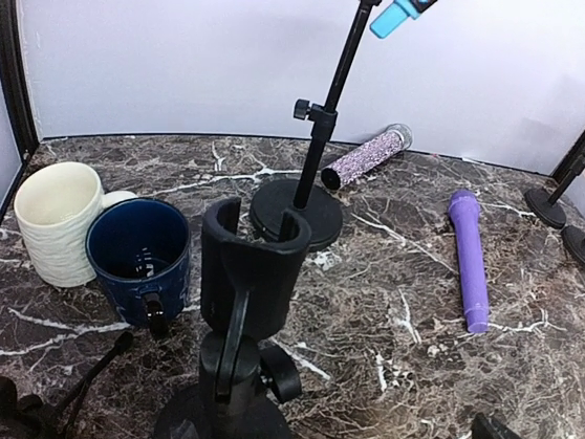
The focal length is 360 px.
Input: In this image, which is closer: the blue microphone at pixel (390, 18) or the glittery microphone at pixel (394, 140)?
Output: The blue microphone, by the look of it.
Input: Depth estimate for the blue mug, please. [cm]
Output: 30.4 centimeters from the camera.
Input: I need the width of the glittery microphone at pixel (394, 140). [cm]
Output: Roughly 3.8 centimeters.
